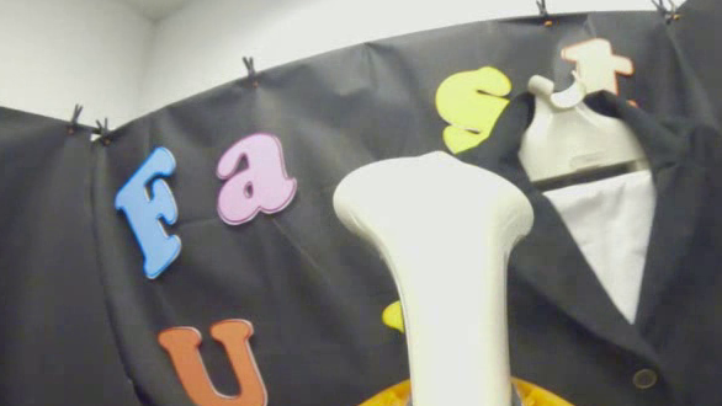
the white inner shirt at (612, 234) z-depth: 0.310 m
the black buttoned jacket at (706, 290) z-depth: 0.254 m
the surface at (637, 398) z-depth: 0.242 m
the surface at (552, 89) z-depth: 0.396 m
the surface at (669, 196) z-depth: 0.289 m
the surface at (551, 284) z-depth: 0.295 m
